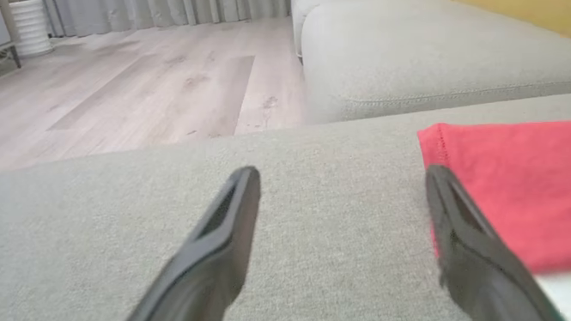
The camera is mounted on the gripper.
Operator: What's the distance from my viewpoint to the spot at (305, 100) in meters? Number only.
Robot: 1.62
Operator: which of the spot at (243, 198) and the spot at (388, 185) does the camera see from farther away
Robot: spot at (388, 185)
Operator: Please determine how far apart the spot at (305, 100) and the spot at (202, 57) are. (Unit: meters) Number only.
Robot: 1.08
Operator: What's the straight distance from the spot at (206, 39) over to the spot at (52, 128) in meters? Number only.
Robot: 1.45
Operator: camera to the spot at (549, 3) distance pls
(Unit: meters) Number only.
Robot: 0.92
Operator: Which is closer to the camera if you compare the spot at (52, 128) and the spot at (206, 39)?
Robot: spot at (52, 128)
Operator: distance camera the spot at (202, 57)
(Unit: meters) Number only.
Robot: 2.47
